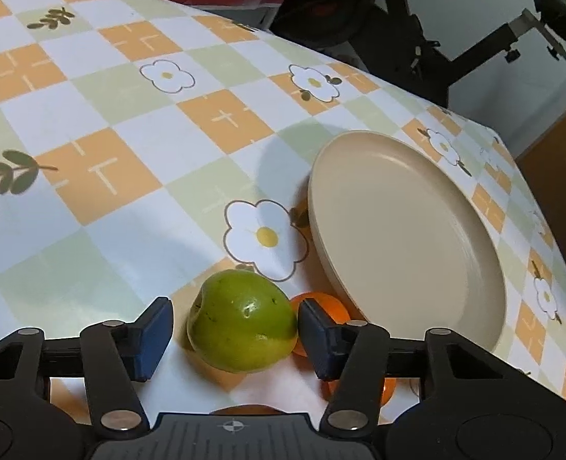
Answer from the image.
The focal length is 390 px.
**Question:** Under 26 in from the camera, the spot at (405, 1)?
**Answer:** No.

**Question:** So how far is the spot at (138, 389) from the spot at (396, 181)? Reply in plain English.
**Answer:** About 10.2 in, straight-line.

**Question:** The spot at (396, 181) and the spot at (138, 389): which of them is farther from the lens? Reply in plain English.
**Answer:** The spot at (396, 181), I'd say.

**Question:** Give me the depth of the spot at (270, 395). Reply in plain English.
**Answer:** 7.1 in.

**Question:** How far are the spot at (478, 309) and the spot at (415, 140) from each other? Reply in plain English.
**Answer:** ~7.9 in

**Question:** depth from camera for the spot at (478, 309)
Reply in plain English.
**Answer:** The spot at (478, 309) sits about 11.0 in away.

**Question:** Kindly provide the distance between the spot at (405, 1) and the spot at (270, 395). Reply in plain English.
**Answer:** Somewhere around 48.2 in.

**Question:** Verify: the spot at (415, 140) has smaller depth from the camera than the spot at (404, 58).
**Answer:** Yes.

